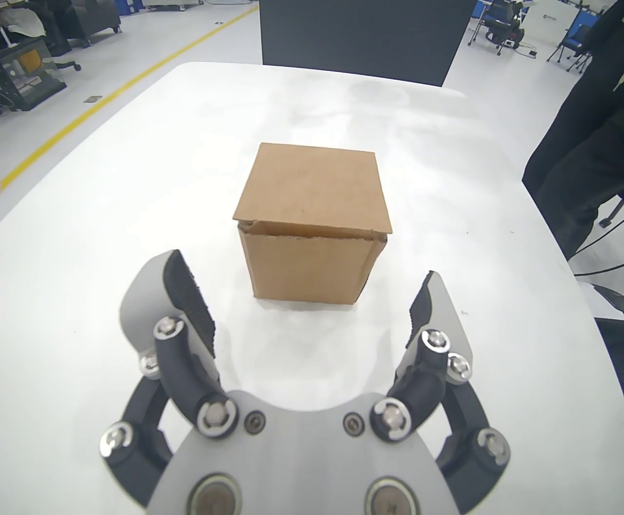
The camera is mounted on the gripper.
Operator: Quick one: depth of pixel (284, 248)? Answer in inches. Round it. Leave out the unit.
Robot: 5
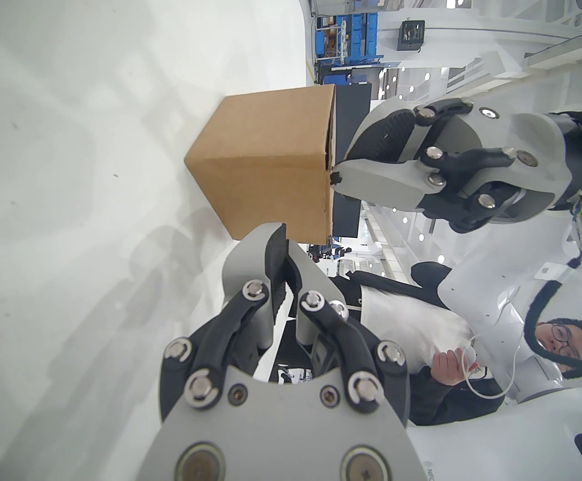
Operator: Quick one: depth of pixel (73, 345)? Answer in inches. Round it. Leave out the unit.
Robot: 3
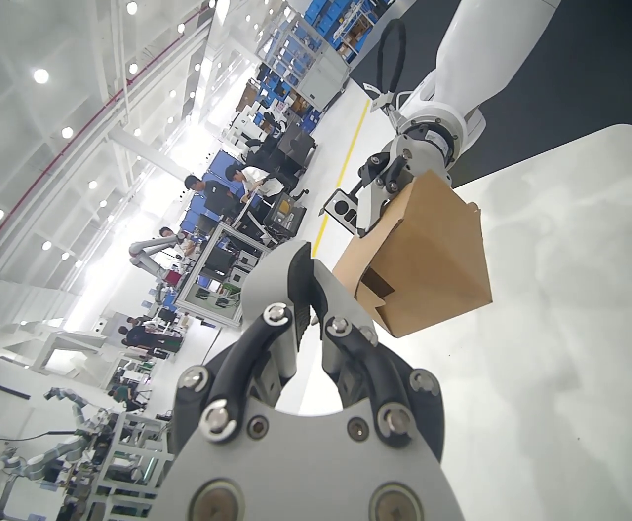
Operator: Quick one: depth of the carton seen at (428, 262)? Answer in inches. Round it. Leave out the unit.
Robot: 6
